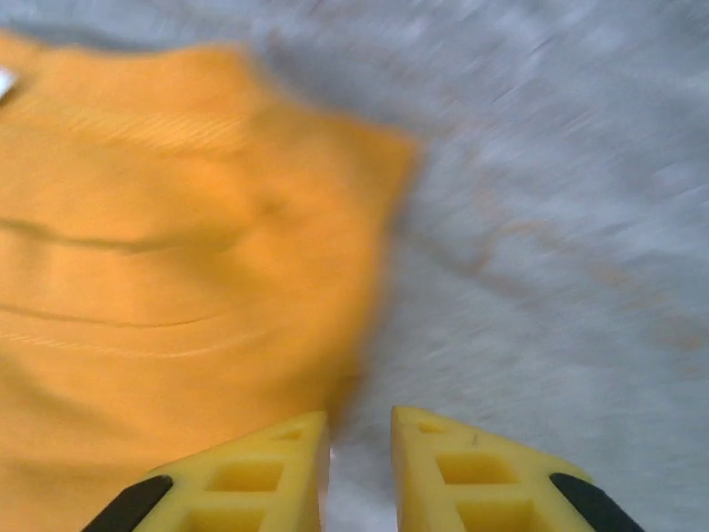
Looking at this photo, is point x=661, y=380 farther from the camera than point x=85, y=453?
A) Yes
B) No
B
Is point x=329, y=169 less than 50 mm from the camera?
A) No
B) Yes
A
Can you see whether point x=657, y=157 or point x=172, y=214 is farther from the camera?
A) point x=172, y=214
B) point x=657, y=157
A
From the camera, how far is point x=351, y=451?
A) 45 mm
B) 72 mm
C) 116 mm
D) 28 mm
C
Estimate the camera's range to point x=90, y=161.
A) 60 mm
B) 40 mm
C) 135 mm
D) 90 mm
C
